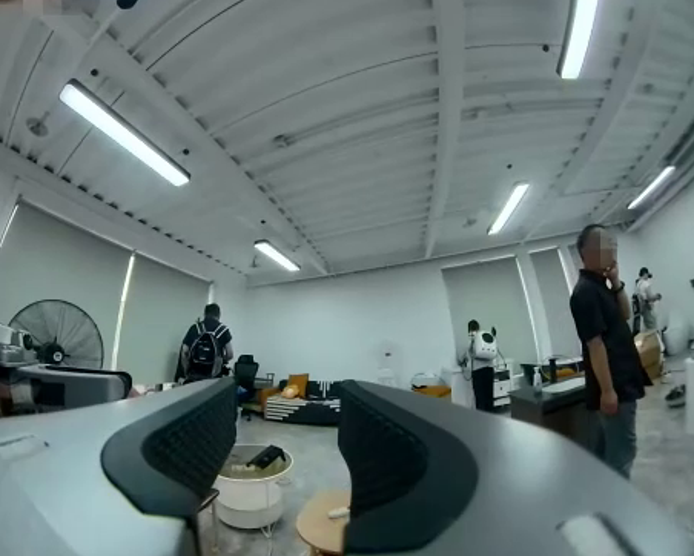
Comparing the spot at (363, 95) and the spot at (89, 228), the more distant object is the spot at (89, 228).
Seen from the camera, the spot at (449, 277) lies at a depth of 432 cm.
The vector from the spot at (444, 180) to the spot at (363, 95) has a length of 118 cm.
